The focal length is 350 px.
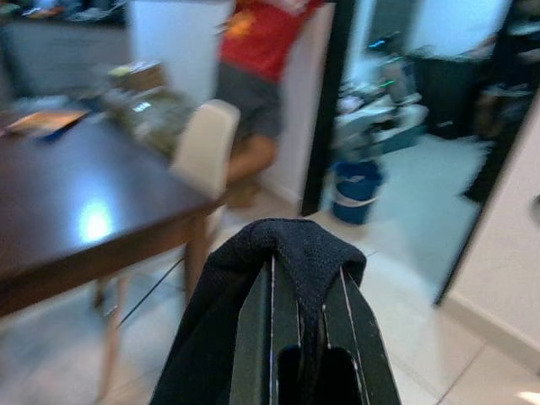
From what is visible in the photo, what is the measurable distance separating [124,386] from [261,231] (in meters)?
1.08

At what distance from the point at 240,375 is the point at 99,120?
0.93m

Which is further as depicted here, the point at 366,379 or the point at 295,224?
the point at 295,224

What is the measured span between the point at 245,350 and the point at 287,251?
0.093 feet

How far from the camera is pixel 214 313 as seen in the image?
105mm

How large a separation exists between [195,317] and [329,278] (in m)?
0.05

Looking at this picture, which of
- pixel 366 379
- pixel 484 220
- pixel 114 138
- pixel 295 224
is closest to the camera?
pixel 366 379

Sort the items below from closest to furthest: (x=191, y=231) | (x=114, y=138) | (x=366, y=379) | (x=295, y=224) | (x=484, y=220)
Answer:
1. (x=366, y=379)
2. (x=295, y=224)
3. (x=191, y=231)
4. (x=114, y=138)
5. (x=484, y=220)

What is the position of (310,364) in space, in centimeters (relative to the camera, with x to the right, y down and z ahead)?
(0.7, 3.3, 6.9)

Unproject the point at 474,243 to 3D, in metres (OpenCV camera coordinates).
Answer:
(0.686, 0.143, 1.171)

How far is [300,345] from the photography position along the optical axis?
0.217ft

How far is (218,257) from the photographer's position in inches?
4.58

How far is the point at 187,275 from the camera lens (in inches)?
22.80

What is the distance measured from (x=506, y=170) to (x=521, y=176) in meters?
0.04

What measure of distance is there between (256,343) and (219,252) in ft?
0.17

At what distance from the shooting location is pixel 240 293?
10.7 centimetres

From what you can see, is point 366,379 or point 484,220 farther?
point 484,220

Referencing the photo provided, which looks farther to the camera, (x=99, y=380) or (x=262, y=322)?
(x=99, y=380)

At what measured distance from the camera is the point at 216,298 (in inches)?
4.34

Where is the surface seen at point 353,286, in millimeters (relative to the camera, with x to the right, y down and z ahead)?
(20, 21, 84)

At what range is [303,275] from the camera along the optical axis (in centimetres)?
8.2

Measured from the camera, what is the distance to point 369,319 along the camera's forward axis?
0.08 m

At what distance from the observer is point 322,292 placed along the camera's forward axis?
0.259 ft
